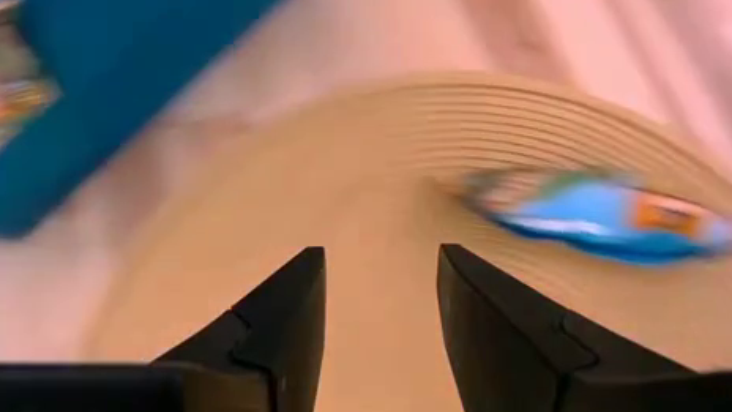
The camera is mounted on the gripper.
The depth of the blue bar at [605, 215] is 23.3 cm.
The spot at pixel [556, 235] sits 23.7 cm from the camera.
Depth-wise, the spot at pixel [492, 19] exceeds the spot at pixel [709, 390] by 25.0 cm.
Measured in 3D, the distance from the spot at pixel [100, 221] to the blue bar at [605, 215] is 24.7 cm.
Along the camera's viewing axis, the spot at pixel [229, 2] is 25.7 cm out.
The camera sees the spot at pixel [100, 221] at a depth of 26.0 cm.
